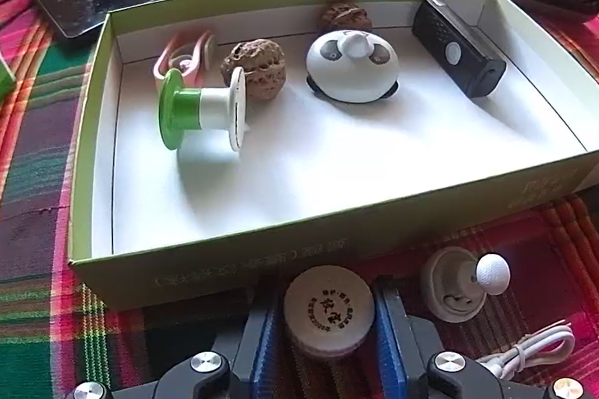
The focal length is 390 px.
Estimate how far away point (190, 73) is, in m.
0.165
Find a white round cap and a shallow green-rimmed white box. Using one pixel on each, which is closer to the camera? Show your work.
White round cap: pixel (327, 304), depth ~ 11.3 cm
Shallow green-rimmed white box: pixel (324, 180), depth ~ 15.8 cm
Depths: 11.3 < 15.8
Closer: white round cap
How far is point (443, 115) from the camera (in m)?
0.189
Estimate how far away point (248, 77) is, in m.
0.161
